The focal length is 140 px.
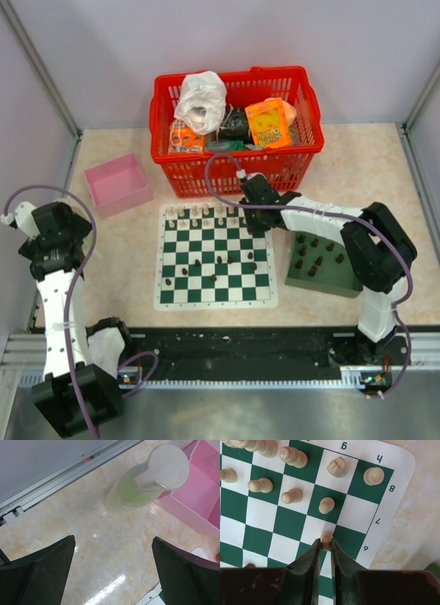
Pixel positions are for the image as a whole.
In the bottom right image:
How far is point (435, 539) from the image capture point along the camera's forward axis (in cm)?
15.2

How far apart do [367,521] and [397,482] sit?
0.050m

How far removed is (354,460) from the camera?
137 millimetres

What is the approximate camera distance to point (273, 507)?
162mm

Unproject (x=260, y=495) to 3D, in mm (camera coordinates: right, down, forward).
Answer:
(-83, -32, 159)

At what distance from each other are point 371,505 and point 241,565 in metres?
0.197

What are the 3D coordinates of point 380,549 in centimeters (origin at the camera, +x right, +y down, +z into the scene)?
(6.2, 3.3, 16.3)

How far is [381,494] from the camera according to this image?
143mm

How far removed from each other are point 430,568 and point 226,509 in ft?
0.862

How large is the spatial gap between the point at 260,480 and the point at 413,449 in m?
0.156

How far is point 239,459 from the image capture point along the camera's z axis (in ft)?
0.491

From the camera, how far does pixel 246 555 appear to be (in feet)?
0.615

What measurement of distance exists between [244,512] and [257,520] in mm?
19

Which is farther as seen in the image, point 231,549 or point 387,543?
point 231,549

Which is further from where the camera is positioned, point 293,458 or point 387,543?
point 387,543

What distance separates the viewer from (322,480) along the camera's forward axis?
146mm

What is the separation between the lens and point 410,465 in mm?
132

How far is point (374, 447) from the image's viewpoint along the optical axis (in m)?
0.131

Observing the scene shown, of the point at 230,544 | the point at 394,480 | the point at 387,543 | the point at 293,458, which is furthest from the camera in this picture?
the point at 230,544

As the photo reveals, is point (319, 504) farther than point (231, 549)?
No

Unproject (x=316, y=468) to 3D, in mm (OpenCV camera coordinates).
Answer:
(-14, -57, 143)

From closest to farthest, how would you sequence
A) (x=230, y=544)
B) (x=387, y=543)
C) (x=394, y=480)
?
(x=394, y=480), (x=387, y=543), (x=230, y=544)

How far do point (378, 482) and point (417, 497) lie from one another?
0.059 metres
